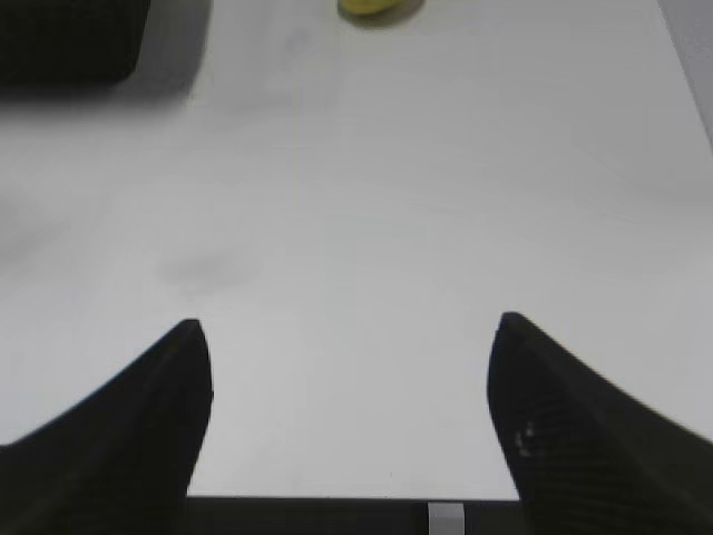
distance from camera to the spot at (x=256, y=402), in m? 0.308 m from the camera.
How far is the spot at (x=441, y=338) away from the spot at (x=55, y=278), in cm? Estimated: 25.0 cm.
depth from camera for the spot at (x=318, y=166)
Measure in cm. Its depth is about 39.7 cm.
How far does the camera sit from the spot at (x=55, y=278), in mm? It's about 357 mm away.
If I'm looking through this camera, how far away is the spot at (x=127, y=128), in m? It's about 0.424 m away.
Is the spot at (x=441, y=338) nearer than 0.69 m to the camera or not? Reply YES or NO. YES
